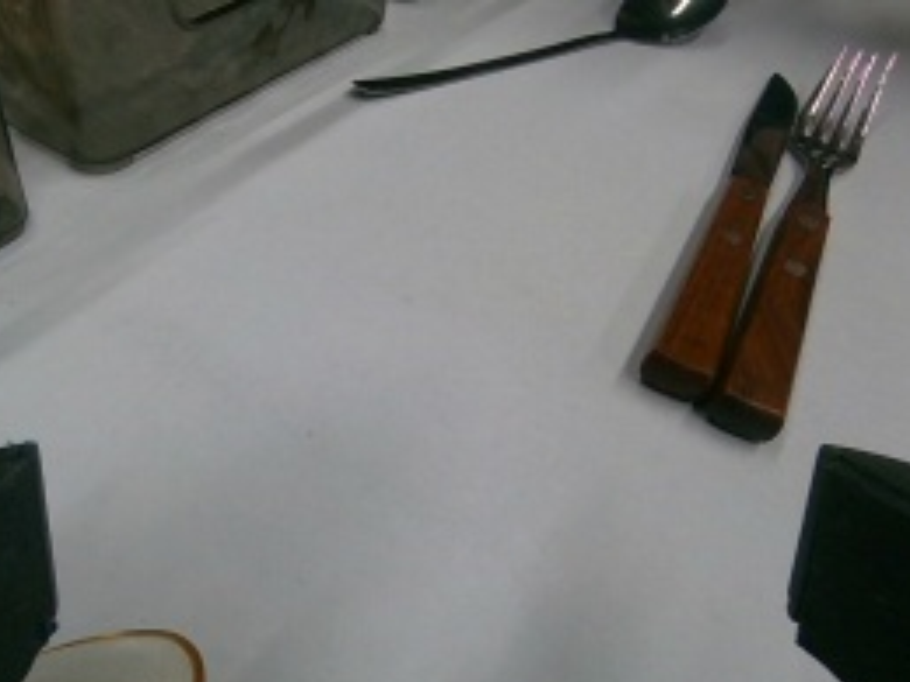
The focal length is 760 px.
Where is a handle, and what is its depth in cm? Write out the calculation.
Position in the image: (684, 358)
Endpoints: (687, 277), (741, 303)
Size in pixels = √((741 - 687)² + (303 - 277)²) = 60 px
Real size ≈ 1.5 cm
Depth = focal length × real size / size in pixels = 760 × 1.5 / 60 = 19.0 cm
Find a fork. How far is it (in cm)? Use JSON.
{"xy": [747, 403], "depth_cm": 16.9}
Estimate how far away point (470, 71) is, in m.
0.278
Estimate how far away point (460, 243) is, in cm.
21.4
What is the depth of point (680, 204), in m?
0.238
